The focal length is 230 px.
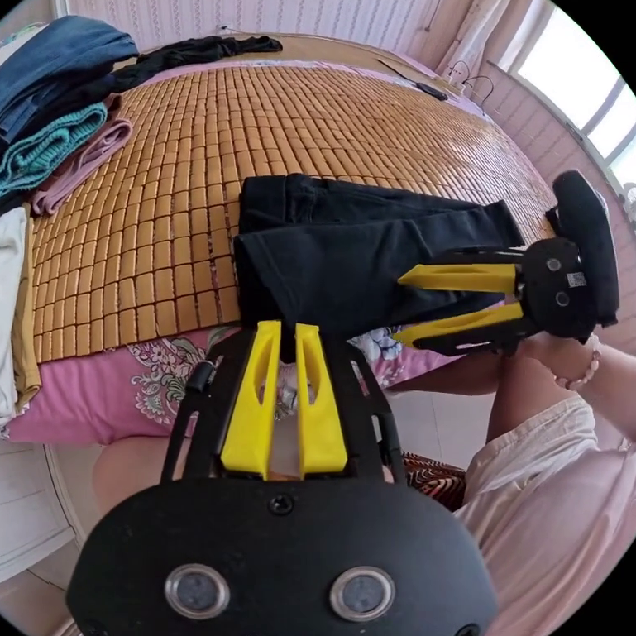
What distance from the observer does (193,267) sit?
0.31m

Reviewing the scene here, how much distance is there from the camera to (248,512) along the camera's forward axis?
42 millimetres

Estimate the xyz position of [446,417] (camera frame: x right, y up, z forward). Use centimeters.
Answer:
(67.8, -50.5, 105.5)

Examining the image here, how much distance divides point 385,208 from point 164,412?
1.552ft

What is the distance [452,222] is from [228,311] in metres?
0.45

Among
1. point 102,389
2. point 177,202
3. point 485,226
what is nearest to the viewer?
point 102,389

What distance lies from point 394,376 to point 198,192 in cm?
45.8

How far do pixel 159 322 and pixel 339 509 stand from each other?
32.0cm

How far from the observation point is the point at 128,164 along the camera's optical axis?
34.1 cm

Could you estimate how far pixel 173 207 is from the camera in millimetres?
323

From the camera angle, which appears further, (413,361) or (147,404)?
(413,361)

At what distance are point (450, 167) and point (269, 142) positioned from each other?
0.53 m

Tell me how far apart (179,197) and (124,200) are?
0.394 ft

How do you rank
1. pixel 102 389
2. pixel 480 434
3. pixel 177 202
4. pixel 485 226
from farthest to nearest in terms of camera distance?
pixel 480 434 → pixel 485 226 → pixel 177 202 → pixel 102 389

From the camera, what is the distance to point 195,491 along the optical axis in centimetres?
4.3

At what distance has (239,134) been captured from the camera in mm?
410

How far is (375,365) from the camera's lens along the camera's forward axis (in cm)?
33.6

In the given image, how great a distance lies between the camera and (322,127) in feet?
1.58

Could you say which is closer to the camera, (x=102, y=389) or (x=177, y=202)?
(x=102, y=389)

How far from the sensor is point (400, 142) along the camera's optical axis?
0.55m

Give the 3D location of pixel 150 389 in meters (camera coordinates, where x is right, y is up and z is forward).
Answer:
(-0.225, -0.098, 0.253)

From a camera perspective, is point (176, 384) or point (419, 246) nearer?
point (176, 384)

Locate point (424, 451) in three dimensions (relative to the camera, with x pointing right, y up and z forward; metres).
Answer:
(0.535, -0.641, 0.966)
